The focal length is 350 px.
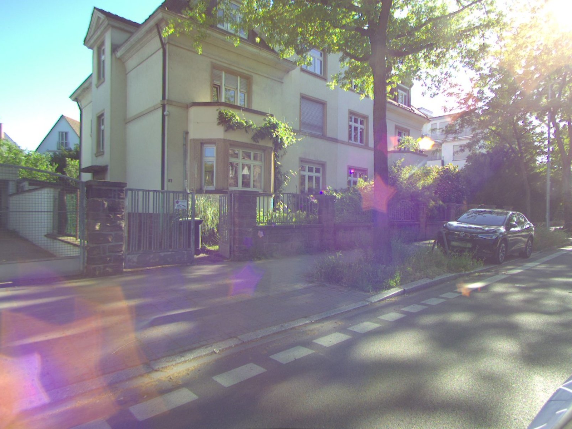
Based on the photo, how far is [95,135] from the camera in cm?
1734

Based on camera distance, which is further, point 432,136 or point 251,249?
point 432,136

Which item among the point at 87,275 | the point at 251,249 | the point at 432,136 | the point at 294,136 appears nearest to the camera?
the point at 87,275

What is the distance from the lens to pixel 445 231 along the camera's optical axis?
9733 millimetres

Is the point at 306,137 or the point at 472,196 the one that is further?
the point at 472,196

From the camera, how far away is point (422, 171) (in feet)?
70.9

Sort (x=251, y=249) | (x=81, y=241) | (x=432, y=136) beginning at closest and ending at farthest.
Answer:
(x=81, y=241) → (x=251, y=249) → (x=432, y=136)

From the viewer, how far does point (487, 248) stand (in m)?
10.5

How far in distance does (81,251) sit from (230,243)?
3526 millimetres

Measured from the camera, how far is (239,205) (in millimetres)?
9238

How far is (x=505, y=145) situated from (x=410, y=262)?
2565 centimetres

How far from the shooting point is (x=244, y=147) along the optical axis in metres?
14.1

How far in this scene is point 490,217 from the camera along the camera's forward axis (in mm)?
11386

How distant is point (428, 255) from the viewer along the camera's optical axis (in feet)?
29.5

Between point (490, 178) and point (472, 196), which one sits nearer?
point (490, 178)

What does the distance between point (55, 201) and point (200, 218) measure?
4355mm

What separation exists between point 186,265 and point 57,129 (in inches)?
2228

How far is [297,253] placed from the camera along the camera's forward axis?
10.4 meters

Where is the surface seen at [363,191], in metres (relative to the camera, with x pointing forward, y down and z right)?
(12.96, -0.81, 2.82)

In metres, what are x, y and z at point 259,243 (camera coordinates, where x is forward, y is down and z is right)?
(9.67, 0.75, -0.72)

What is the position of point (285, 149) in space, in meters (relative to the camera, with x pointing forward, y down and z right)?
(17.20, -3.04, -0.01)

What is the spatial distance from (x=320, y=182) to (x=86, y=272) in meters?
14.0

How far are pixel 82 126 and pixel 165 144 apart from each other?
39.9 ft
